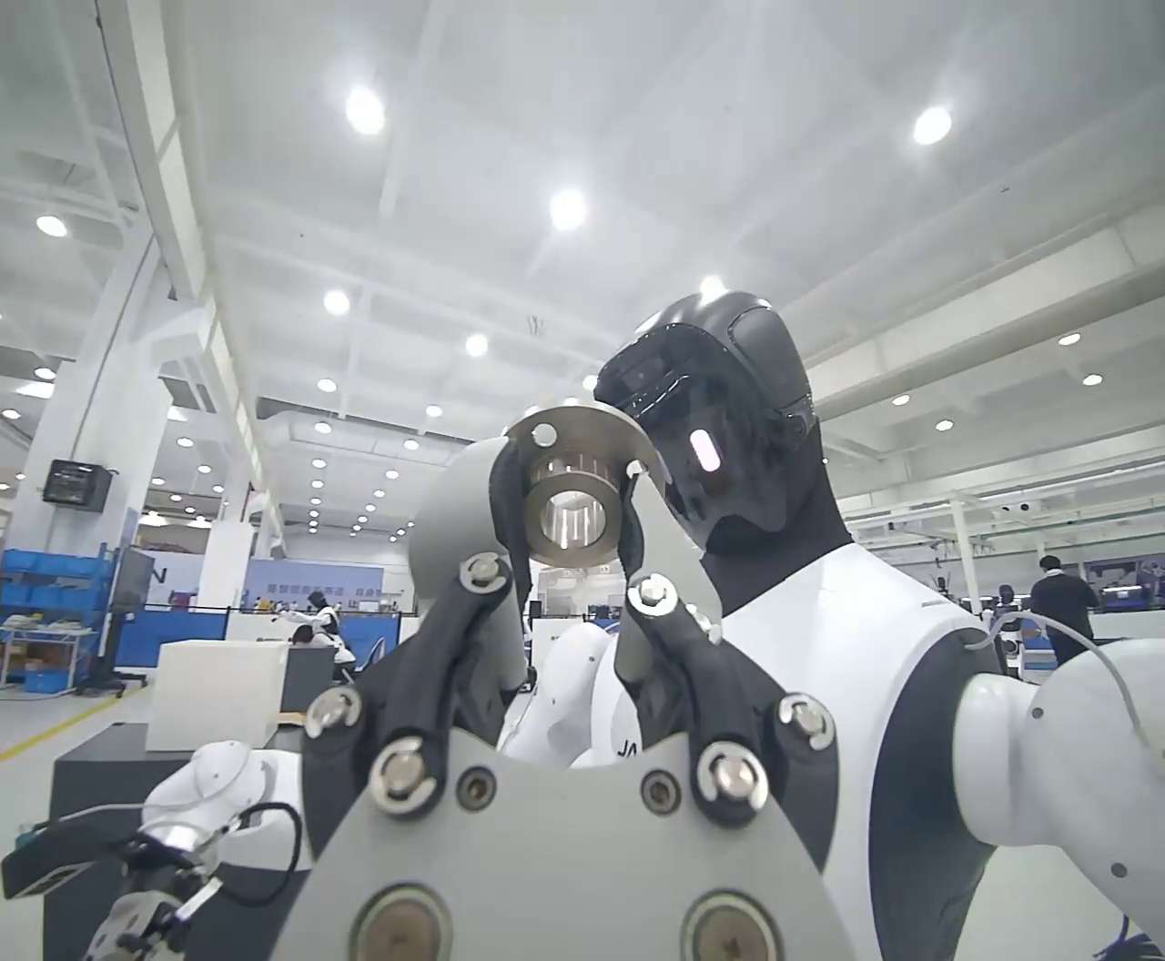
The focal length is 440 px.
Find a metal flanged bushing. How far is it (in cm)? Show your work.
Location: (576, 451)
Edges: (576, 404), (606, 561)
Size in the image = sqrt((606 - 576)**2 + (561 - 404)**2) = 160 px
Real size ~ 4.9 cm
Depth = focal length * real size / size in the image = 440 * 4.9 / 160 = 13.5 cm
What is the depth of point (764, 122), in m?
3.588
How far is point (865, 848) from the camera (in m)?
0.210
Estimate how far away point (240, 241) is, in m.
4.642
